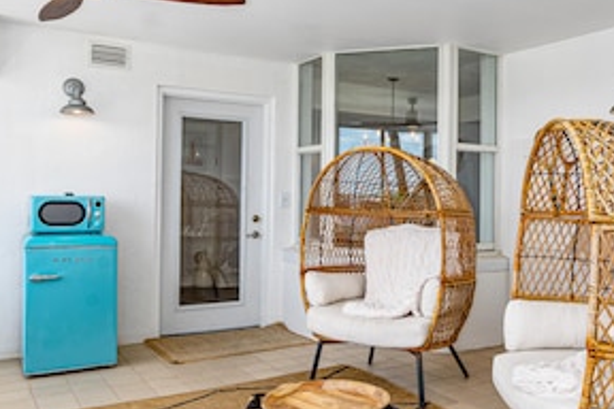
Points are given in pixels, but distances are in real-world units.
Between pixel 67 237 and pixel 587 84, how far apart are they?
375cm

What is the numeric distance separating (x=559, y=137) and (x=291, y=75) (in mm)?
3241

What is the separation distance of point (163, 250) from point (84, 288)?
0.98 meters

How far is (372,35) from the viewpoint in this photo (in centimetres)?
465

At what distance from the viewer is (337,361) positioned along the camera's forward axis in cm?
453

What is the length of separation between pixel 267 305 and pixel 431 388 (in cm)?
218

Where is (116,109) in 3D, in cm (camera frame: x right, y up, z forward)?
(-142, 73, 508)

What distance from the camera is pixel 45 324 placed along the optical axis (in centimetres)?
430

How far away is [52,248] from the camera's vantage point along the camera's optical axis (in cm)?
433

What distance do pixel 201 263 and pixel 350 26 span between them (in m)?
2.36

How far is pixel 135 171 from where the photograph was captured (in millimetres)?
5151

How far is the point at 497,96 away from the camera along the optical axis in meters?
5.08

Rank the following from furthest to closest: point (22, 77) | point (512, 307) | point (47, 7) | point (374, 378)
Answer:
point (22, 77)
point (374, 378)
point (47, 7)
point (512, 307)

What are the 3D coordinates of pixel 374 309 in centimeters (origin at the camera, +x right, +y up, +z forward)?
(42, -64, 382)

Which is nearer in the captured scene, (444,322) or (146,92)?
(444,322)

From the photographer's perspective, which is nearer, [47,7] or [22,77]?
[47,7]

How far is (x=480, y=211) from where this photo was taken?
5.05m

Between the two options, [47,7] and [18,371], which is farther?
[18,371]

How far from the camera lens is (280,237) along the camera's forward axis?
569 cm

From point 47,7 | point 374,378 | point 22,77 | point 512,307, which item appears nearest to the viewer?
point 512,307

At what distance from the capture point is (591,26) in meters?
4.15

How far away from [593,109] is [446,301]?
74.1 inches

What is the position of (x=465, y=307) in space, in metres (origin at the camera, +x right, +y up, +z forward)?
(0.96, -0.61, 3.69)
